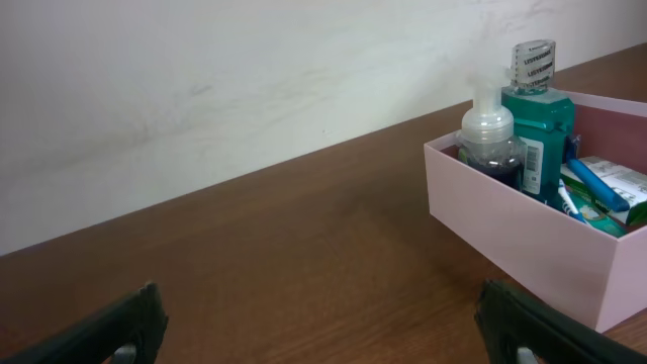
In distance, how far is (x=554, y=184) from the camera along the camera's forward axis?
12.38 inches

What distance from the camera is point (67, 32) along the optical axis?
471mm

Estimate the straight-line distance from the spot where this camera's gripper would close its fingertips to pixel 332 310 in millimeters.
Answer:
228

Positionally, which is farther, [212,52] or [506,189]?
[212,52]

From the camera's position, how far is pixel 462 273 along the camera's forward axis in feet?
1.008

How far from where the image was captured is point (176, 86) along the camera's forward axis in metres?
0.535

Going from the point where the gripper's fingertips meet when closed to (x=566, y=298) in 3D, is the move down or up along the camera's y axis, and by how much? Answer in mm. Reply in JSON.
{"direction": "down", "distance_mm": 52}

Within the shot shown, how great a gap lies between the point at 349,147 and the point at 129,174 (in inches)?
15.55

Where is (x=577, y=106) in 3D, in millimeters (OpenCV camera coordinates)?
(290, -87, 372)

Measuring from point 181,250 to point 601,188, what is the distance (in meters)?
0.494

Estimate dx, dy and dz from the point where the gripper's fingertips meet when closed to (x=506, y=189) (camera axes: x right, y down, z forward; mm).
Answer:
(144, -28, 160)

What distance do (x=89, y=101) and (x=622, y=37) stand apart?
105.7 cm

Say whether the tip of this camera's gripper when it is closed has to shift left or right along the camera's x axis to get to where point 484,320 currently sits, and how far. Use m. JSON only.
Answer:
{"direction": "right", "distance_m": 0.046}

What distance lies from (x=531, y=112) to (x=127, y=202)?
0.628 metres

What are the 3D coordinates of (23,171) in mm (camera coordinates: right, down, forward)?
(-491, -18, 530)

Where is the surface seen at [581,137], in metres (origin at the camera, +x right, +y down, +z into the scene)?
(0.301, -0.053, 0.380)

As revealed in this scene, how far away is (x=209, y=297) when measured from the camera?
361 millimetres

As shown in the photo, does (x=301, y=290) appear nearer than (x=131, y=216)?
Yes

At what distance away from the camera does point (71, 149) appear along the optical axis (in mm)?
534

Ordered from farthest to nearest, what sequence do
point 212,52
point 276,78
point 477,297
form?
point 276,78
point 212,52
point 477,297

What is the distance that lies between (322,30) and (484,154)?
0.382m

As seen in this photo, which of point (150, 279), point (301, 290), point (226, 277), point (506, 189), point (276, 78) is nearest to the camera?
point (506, 189)

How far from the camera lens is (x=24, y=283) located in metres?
0.479

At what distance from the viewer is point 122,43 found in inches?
19.43

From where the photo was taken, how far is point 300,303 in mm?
323

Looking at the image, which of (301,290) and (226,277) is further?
(226,277)

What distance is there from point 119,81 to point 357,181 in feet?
1.326
